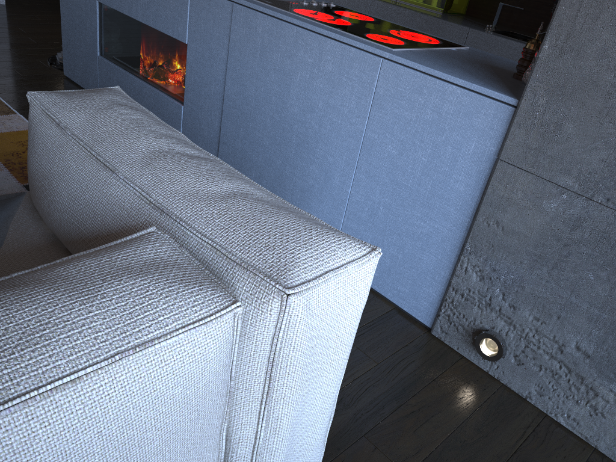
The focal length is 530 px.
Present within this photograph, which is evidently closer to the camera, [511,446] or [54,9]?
[511,446]

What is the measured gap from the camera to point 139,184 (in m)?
1.11

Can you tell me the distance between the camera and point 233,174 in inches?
47.3

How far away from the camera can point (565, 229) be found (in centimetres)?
145

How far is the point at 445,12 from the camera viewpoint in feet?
14.3

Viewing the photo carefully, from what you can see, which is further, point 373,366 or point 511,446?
point 373,366

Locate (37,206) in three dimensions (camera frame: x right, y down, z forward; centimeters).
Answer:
(-67, -7, 133)

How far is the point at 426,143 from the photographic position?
5.59ft

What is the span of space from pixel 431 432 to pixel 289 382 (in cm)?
71

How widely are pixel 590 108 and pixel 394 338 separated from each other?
0.92m

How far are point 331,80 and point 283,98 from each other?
0.27 metres

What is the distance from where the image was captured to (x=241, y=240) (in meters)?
0.95

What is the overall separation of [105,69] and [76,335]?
2.77 meters

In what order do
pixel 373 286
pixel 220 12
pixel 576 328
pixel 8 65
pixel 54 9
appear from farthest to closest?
pixel 54 9 > pixel 8 65 > pixel 220 12 > pixel 373 286 > pixel 576 328

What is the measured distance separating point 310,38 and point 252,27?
0.32 meters

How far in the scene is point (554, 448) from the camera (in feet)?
5.01

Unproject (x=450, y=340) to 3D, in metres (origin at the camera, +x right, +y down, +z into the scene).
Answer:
(0.48, 0.36, 1.82)

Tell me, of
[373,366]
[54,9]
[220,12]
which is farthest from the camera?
[54,9]

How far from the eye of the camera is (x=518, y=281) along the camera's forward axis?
5.21 ft

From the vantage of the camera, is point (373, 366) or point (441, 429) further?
point (373, 366)

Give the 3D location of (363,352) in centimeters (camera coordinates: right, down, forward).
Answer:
(18, 38, 173)

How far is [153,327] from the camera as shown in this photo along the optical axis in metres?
0.74

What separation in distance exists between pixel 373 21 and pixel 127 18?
1368 mm
